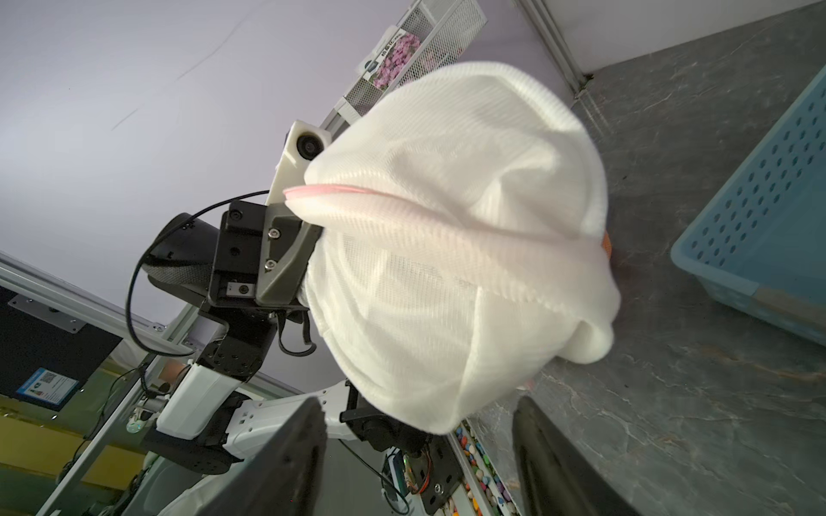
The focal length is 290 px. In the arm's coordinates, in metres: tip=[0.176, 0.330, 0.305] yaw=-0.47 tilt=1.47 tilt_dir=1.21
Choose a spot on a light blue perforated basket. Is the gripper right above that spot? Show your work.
Light blue perforated basket: at (753, 244)
Going straight down, the gripper lands: below the image
Error right in the image ~ 0.190 m
Error up in the image ~ 0.193 m
Image right, in the arm's axes = (cos(yaw), sin(yaw)) = (cos(-0.47), sin(-0.47)) = (0.892, -0.453)
Image up, in the arm's axes = (-sin(yaw), cos(yaw)) = (0.453, 0.892)
Move = error right * image right + error up * image up = 0.190 * (0.892, -0.453) + 0.193 * (0.453, 0.892) = (0.257, 0.086) m
New position = tip + move = (0.176, 0.330) + (0.257, 0.086) = (0.433, 0.416) m
Distance to move = sqrt(0.257**2 + 0.086**2) = 0.271 m
Lined up (within 0.02 m)? 0.271 >= 0.02, so no
